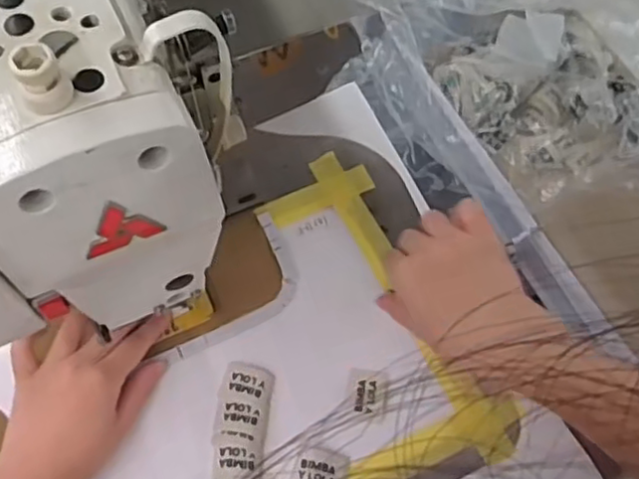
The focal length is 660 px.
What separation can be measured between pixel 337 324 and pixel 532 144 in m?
0.23

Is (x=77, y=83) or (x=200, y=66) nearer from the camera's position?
(x=77, y=83)

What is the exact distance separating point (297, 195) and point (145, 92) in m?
0.28

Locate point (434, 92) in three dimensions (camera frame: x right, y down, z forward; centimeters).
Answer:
(9.9, -12.6, 56.5)

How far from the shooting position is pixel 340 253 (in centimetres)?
52.4

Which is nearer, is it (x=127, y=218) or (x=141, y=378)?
(x=127, y=218)

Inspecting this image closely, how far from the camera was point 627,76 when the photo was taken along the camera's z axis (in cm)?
58.9

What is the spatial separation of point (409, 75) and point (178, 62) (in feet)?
0.92

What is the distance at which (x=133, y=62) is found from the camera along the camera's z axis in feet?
0.93

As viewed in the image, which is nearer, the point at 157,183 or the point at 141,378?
the point at 157,183

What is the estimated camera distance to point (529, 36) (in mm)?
586

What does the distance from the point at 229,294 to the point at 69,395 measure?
13.6cm

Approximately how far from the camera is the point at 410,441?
0.47 meters

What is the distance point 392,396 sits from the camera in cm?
47.7

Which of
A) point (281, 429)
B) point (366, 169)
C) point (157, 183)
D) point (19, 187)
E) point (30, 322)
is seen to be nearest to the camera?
point (19, 187)

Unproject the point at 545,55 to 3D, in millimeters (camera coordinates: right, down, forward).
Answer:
(199, -162, 578)

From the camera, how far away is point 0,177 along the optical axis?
261 mm

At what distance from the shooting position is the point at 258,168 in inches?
21.65

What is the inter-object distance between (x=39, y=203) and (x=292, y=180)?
301 mm

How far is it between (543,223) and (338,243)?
16.4 centimetres

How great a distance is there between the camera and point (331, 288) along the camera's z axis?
51.2 centimetres

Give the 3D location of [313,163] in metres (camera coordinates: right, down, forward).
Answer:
(-0.006, -0.065, 0.561)

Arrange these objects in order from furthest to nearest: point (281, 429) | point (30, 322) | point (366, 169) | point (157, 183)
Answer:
1. point (366, 169)
2. point (281, 429)
3. point (30, 322)
4. point (157, 183)
